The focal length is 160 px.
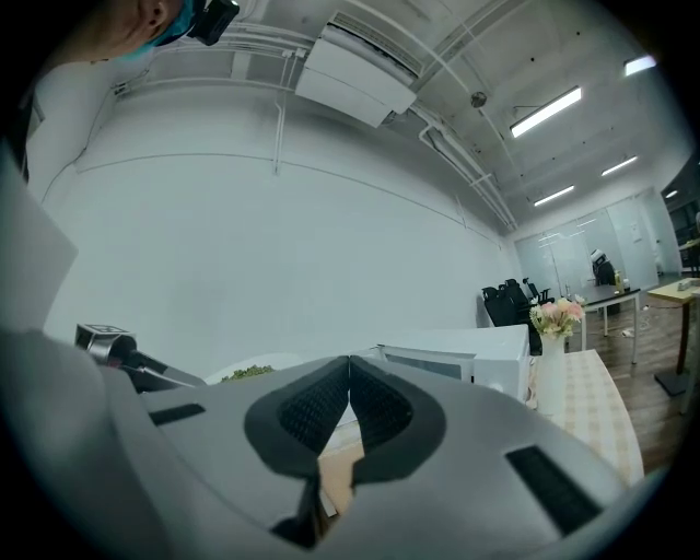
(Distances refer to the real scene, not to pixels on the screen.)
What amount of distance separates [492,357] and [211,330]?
93.7cm

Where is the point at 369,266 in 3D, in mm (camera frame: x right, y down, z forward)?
(121, -66, 1061)

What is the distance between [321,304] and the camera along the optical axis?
2.774 feet

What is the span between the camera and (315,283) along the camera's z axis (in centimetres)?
85.6

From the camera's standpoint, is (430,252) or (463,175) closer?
(430,252)

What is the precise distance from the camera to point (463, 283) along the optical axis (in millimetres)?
1714

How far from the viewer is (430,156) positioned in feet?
7.354

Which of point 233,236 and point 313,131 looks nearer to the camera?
point 233,236

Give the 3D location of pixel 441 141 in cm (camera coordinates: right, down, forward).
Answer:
(102.9, -152.9, 141.9)

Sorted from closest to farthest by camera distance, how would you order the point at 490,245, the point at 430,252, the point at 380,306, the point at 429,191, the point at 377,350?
the point at 377,350, the point at 380,306, the point at 430,252, the point at 429,191, the point at 490,245

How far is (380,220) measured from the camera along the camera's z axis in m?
1.217

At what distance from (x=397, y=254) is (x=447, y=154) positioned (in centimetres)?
154.9

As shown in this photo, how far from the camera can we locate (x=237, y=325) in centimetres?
62.9

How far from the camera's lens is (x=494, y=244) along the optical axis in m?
3.041

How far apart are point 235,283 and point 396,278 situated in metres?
0.988

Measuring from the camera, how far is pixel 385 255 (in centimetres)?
115.8

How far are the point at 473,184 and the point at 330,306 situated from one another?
2.762 metres

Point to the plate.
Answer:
(276,361)
